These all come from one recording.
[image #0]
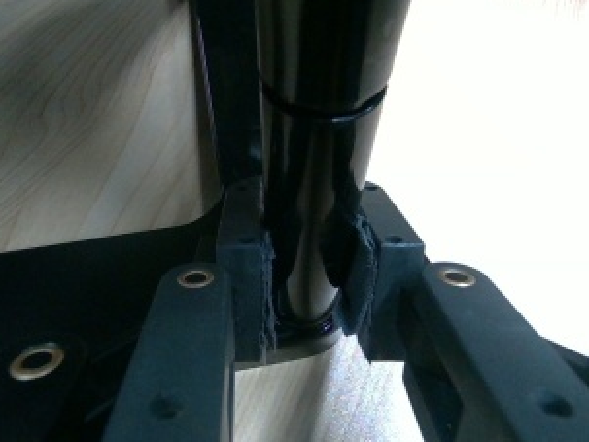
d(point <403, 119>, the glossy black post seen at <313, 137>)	10 centimeters
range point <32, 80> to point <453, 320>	18 centimeters
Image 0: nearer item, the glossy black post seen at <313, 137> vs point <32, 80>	the glossy black post seen at <313, 137>
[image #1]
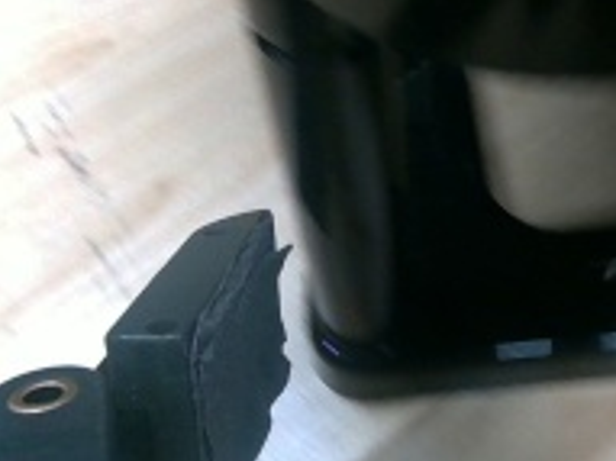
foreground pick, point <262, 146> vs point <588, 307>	point <588, 307>
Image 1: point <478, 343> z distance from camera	12 centimeters
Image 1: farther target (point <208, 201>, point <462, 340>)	point <208, 201>
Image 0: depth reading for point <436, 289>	7 centimeters
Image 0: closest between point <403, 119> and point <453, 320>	point <453, 320>
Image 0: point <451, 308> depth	7 centimeters
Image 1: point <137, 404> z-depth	7 centimeters
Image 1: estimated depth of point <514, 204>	15 centimeters
